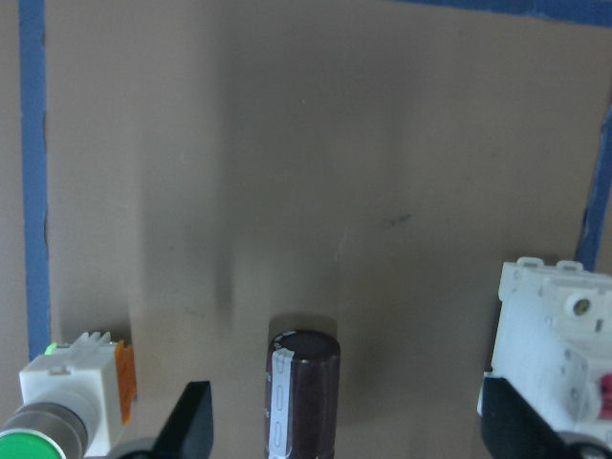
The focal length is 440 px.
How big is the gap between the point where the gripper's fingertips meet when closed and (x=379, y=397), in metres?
0.053

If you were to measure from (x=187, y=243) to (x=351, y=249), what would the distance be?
70mm

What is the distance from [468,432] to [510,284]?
7.8cm

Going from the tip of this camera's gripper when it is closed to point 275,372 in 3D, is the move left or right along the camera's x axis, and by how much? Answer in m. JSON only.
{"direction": "left", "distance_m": 0.025}

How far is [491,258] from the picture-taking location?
0.195m

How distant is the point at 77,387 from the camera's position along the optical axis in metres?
0.162

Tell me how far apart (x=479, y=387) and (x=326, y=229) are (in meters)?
0.105

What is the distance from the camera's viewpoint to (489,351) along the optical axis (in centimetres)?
20.3

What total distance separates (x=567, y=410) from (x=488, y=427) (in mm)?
28

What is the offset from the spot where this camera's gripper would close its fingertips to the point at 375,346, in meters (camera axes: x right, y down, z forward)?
(0.018, -0.005, 0.040)

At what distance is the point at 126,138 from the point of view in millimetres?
179

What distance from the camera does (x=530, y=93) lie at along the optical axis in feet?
0.596

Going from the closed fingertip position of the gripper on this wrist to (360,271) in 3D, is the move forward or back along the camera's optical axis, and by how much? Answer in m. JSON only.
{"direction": "forward", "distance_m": 0.033}

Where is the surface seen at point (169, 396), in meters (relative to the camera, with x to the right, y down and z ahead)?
(-0.064, 0.076, 0.201)

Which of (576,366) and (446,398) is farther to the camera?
(446,398)

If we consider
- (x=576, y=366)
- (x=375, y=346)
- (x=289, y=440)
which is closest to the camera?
(x=576, y=366)

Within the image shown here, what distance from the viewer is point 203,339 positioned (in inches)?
7.75

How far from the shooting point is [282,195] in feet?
0.610

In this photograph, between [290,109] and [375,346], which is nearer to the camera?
[290,109]

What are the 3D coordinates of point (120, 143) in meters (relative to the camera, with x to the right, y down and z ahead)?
(-0.077, -0.034, 0.180)

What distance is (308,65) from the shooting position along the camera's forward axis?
0.176m

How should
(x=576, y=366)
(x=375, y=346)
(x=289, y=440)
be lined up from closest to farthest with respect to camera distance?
(x=576, y=366)
(x=289, y=440)
(x=375, y=346)

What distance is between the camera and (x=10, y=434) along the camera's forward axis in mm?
137

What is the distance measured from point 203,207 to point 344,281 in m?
0.069

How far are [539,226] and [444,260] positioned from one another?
0.044 m

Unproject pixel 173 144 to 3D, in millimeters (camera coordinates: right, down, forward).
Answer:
(-56, -34, 180)
